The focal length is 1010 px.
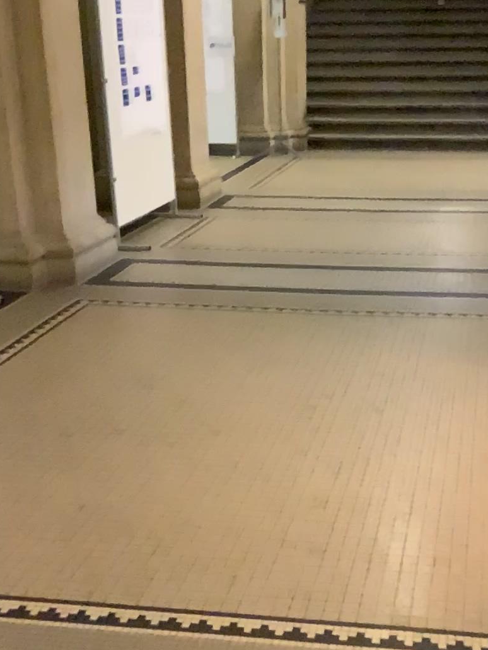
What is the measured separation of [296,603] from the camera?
2.54 m

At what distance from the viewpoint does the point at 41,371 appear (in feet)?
14.4

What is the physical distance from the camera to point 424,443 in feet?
11.4

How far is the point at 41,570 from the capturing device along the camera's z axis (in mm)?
2768

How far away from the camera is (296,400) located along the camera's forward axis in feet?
12.9

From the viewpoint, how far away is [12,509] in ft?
10.3

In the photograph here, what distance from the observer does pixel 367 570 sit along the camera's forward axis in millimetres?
2683

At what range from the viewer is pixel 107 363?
14.7 ft

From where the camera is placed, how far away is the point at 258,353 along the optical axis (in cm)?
451
